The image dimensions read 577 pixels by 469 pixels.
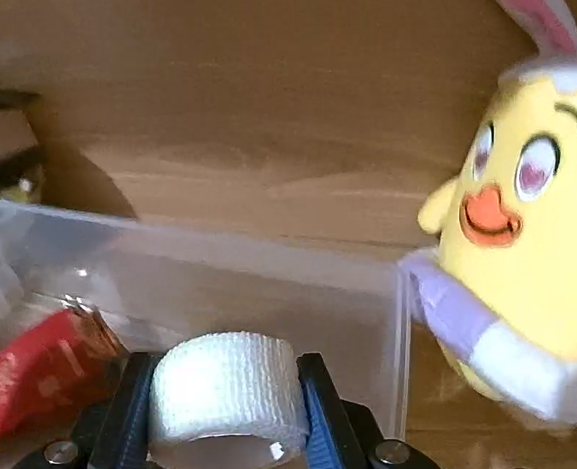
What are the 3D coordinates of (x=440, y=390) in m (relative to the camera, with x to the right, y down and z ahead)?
(0.088, 0.085, 0.235)

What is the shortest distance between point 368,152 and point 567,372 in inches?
7.61

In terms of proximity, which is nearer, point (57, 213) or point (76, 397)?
point (76, 397)

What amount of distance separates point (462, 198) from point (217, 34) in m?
0.175

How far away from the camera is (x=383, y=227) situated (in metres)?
0.331

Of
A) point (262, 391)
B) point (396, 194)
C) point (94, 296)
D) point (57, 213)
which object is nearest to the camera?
point (262, 391)

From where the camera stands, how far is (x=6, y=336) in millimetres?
240

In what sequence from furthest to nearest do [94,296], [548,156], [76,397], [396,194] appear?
[396,194], [94,296], [76,397], [548,156]

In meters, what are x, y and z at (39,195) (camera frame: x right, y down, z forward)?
(-0.178, -0.030, 0.290)

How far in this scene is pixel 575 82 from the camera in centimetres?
16.7

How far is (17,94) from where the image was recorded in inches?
11.21

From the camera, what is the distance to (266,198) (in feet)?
1.077

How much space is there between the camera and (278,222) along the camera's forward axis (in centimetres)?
33.7

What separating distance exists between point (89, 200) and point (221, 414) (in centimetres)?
29.9

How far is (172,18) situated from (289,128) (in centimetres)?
10.5

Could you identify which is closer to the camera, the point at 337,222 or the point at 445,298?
the point at 445,298

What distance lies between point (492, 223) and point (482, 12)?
5.52 inches

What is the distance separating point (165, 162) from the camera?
12.55 inches

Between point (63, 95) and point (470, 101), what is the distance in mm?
284

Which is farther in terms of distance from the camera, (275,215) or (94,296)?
(275,215)

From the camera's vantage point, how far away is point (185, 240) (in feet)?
0.707

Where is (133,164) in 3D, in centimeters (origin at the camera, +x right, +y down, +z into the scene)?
(-11.4, -5.3, 32.1)

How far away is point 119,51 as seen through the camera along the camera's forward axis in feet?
0.897
